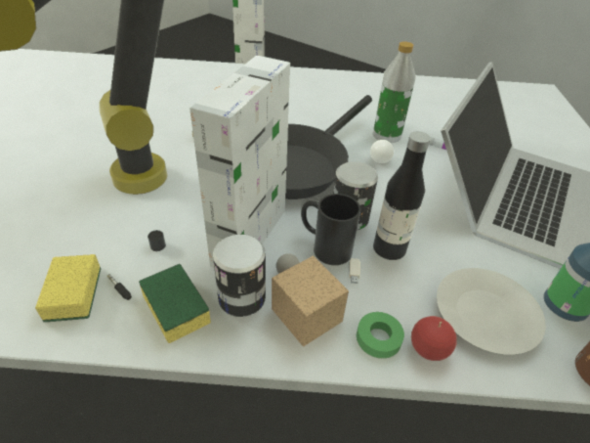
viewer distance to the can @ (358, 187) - 74.9 centimetres
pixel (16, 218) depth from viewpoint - 80.9 centimetres
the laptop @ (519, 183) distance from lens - 93.5 centimetres
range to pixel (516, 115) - 117.8 centimetres
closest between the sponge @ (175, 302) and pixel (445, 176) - the sponge @ (175, 302)
